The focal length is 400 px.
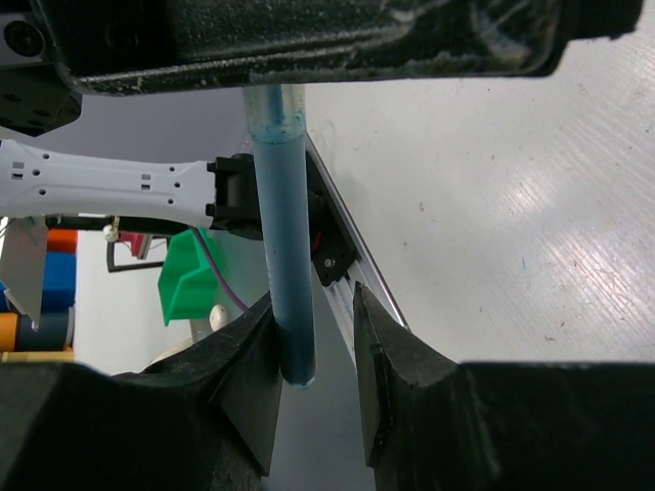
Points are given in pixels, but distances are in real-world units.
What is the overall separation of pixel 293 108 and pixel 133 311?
290.2 centimetres

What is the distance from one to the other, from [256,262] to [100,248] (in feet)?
8.19

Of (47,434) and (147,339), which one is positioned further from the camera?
(147,339)

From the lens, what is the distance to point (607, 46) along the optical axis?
26.8cm

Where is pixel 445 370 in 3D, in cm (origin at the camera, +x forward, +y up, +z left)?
(7.3, -2.3, -2.0)

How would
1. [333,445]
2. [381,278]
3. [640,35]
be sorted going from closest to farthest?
[640,35] → [381,278] → [333,445]

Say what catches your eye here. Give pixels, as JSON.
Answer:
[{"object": "clear pale blue pen cap", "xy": [274, 107]}]

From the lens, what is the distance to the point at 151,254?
1789 millimetres

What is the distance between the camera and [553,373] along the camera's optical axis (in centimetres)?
3.4

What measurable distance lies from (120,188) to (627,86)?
0.43m

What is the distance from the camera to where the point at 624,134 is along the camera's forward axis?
10.06 inches

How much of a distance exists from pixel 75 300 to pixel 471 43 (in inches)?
121.57

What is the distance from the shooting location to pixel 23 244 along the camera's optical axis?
795 mm

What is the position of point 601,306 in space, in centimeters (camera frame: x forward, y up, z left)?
(25.9, -4.1, -17.3)

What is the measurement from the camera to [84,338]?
243.9 cm

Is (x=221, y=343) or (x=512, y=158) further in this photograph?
(x=512, y=158)

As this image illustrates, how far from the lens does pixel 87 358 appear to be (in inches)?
94.20

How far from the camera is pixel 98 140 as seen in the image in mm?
660
